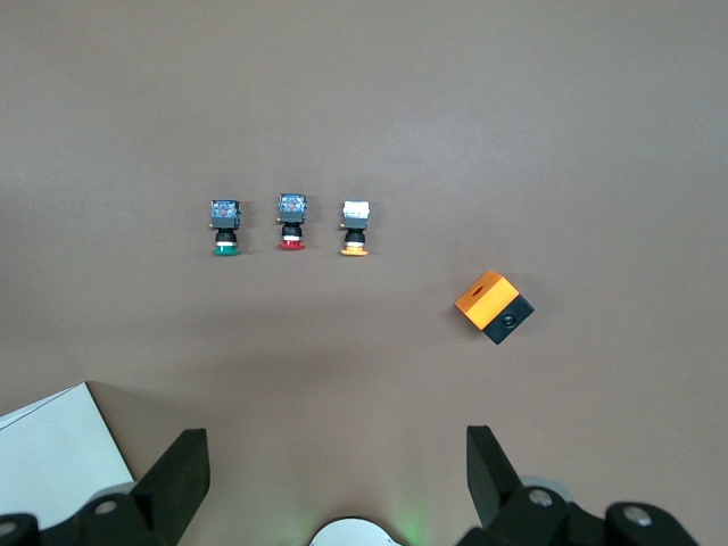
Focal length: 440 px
(1) need distance the spot at pixel column 303, row 370 to the yellow button located at column 355, row 231
Answer in millimetres. Leave out the unit.
Solution: 232
(2) From where this photo was taken, how far away is the yellow button located at column 355, row 231, in millimetres? Leave out the unit.
Solution: 633
(3) Give me the range from the camera to the spot at pixel column 307, row 88. Answer in millimetres. Leave out the unit.
Solution: 626
(4) How far into the scene is the spot at pixel column 613, row 131, counting from the camera, in millimetres? Leave out the unit.
Solution: 631
